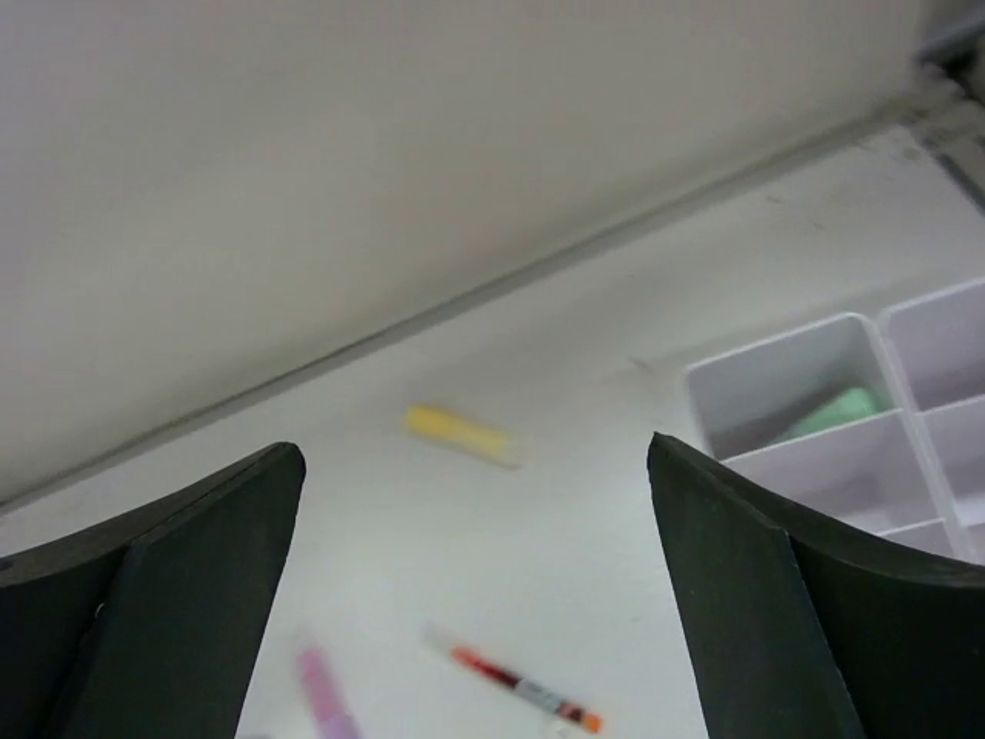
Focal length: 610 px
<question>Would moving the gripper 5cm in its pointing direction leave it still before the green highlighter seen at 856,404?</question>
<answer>yes</answer>
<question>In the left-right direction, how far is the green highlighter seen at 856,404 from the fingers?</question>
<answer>Best guess: 19.6cm right.</answer>
